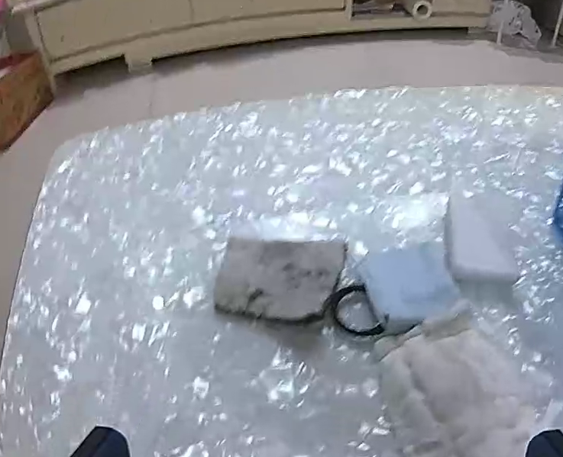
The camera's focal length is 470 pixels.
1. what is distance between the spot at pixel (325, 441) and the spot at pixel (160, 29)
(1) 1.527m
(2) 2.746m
1
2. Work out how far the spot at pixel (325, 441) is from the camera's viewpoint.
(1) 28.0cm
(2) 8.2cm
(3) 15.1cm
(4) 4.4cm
1
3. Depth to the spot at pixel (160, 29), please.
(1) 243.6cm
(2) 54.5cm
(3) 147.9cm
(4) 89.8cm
3
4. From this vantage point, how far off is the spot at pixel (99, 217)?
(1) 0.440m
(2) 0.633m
1
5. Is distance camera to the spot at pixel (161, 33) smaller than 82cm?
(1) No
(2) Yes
1
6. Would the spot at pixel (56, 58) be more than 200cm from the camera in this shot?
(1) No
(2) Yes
1
